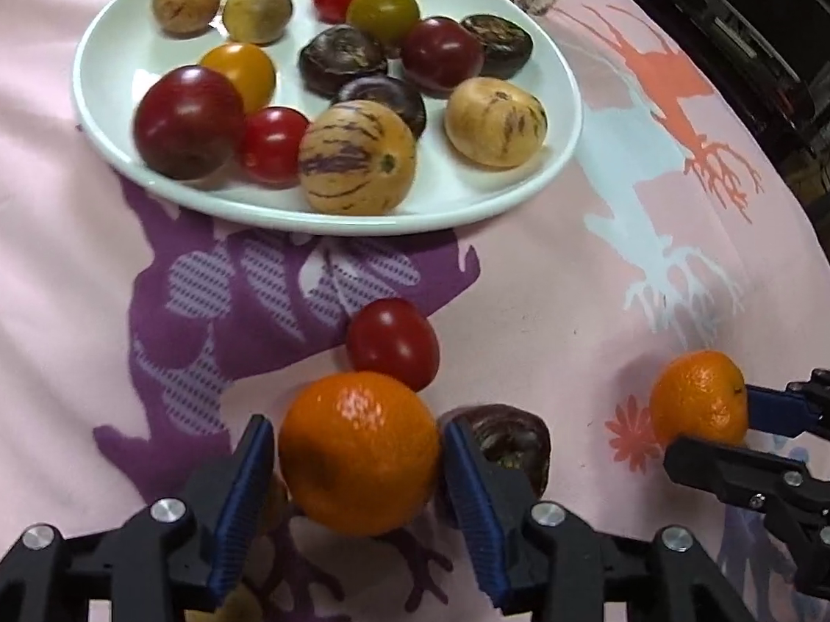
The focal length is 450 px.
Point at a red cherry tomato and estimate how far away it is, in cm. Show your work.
Pixel: (390, 334)
Edges: (350, 324), (439, 355)
Size in the image = sqrt((439 - 350)^2 + (355 - 324)^2) = 94 px
Actual size ≈ 3.0 cm
Depth = focal length * actual size / size in the image = 450 * 3.0 / 94 = 14.4 cm
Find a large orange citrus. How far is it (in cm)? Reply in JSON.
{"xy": [356, 440], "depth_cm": 10.9}
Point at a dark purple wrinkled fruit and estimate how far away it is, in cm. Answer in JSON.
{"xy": [398, 95], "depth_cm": 17.5}
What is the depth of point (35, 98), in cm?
18.0
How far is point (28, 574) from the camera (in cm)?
5.3
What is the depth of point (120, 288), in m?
0.152
